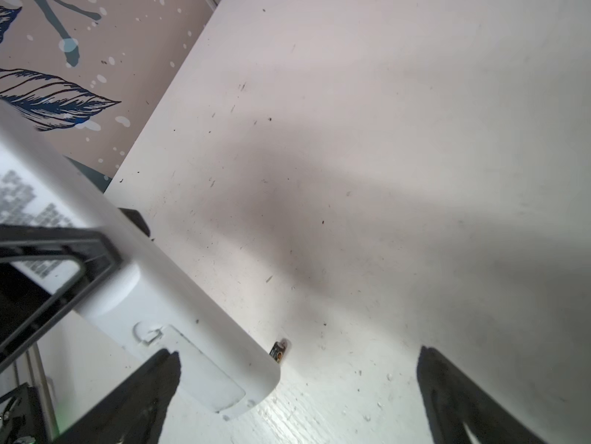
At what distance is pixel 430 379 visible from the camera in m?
0.086

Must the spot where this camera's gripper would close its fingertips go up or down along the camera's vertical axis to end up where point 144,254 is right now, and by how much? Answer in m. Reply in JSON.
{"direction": "up", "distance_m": 0.035}

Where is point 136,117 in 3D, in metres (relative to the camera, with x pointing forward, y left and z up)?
(0.547, 0.349, 0.215)

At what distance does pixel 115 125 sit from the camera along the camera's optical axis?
20.63 inches

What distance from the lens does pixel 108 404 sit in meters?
0.067

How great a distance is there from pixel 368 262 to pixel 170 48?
623mm

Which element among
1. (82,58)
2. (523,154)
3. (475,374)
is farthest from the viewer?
(82,58)

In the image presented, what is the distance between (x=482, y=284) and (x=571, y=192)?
7.7cm

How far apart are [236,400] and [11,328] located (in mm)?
107

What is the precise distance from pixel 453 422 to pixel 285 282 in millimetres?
163

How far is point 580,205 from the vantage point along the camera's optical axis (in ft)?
0.498

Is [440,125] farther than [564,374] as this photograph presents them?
Yes

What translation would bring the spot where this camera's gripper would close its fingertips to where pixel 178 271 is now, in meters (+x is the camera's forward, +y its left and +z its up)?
(0.032, 0.059, 0.026)

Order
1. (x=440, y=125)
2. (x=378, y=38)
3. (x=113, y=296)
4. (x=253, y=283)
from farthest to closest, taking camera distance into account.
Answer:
1. (x=378, y=38)
2. (x=253, y=283)
3. (x=440, y=125)
4. (x=113, y=296)

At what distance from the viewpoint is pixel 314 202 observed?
24.6 centimetres

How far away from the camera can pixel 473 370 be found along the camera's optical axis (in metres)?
0.151

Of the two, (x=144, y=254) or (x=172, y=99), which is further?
(x=172, y=99)

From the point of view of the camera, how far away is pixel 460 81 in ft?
0.706

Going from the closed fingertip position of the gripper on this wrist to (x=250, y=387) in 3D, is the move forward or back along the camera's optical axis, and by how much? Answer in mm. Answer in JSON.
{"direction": "forward", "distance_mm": 41}

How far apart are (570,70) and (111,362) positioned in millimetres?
518

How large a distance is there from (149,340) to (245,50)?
1.415 feet

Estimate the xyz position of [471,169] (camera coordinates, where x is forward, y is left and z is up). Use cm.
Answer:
(18.8, -13.4, 3.8)

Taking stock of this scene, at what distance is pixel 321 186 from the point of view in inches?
9.72

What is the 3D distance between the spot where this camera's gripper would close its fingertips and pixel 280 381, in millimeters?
130

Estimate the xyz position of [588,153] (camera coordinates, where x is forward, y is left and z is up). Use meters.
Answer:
(0.158, -0.189, 0.041)

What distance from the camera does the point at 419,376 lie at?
9.6 cm

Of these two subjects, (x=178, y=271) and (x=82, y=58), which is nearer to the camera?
(x=178, y=271)
